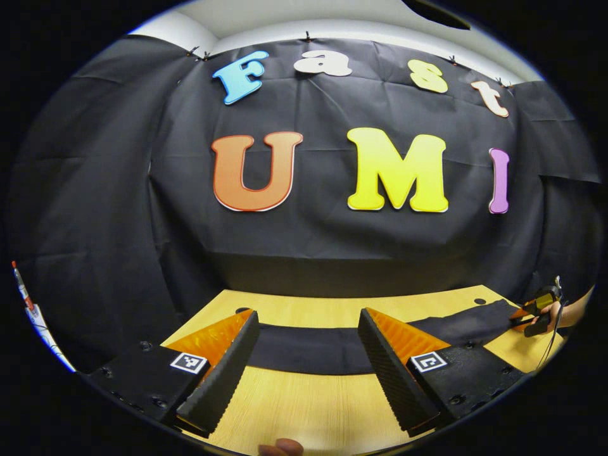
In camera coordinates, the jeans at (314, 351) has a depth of 14.3 in.
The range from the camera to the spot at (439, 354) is 2.3 in.
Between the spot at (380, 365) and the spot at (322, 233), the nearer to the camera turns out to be the spot at (380, 365).
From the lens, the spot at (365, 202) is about 23.5 in away.
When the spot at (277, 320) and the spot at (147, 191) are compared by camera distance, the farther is the spot at (147, 191).
